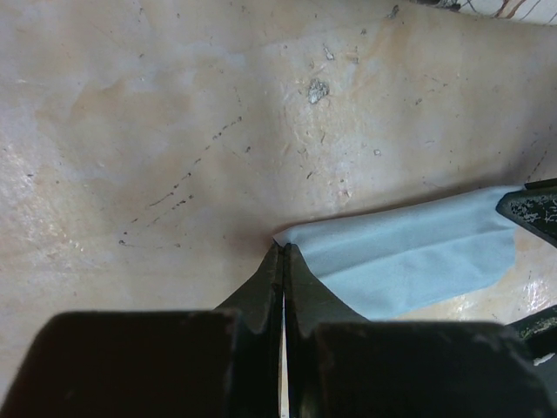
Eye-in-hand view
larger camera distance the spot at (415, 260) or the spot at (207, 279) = spot at (415, 260)
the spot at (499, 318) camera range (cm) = 21
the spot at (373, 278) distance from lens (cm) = 17
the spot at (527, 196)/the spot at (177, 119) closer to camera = spot at (177, 119)
